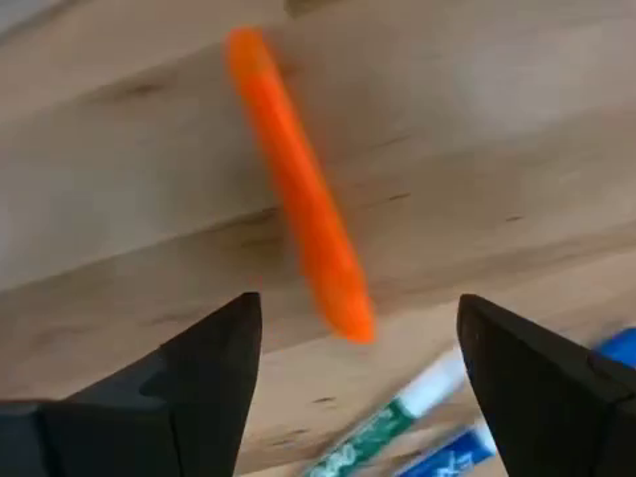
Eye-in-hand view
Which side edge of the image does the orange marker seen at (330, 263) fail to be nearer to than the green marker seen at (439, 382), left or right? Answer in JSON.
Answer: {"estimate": "right"}
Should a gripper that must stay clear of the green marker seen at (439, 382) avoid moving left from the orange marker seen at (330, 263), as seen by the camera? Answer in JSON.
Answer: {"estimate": "no"}
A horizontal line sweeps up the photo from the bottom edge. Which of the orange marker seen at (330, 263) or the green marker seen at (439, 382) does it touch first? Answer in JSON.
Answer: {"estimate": "the green marker"}
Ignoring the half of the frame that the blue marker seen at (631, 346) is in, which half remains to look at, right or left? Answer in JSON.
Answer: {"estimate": "left"}
